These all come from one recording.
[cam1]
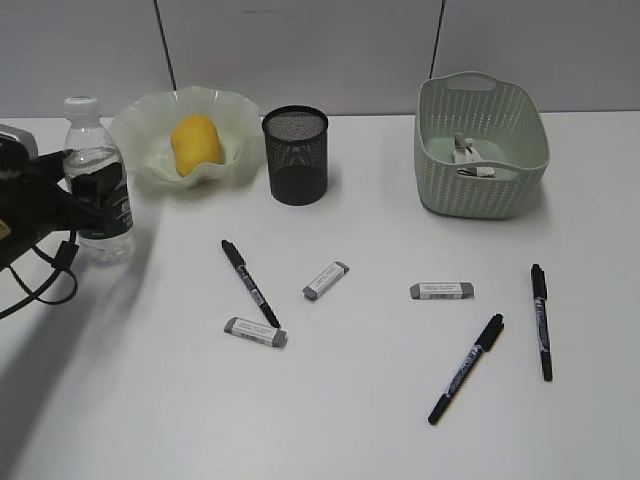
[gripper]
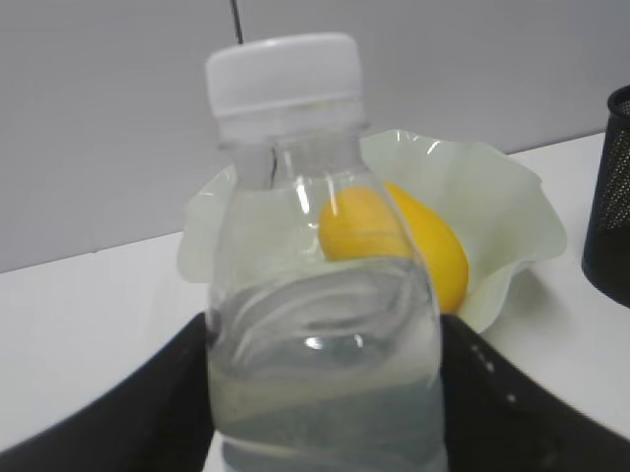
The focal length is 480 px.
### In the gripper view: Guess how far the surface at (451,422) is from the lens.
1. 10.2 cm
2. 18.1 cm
1. 10.2 cm

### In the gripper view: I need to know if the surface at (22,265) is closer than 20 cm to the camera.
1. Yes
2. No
2. No

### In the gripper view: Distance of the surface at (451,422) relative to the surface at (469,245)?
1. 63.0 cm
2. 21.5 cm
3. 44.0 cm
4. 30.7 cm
2. 21.5 cm

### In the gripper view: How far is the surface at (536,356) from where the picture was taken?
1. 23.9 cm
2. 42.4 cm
1. 23.9 cm

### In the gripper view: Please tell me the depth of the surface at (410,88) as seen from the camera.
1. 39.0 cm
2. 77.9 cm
1. 39.0 cm

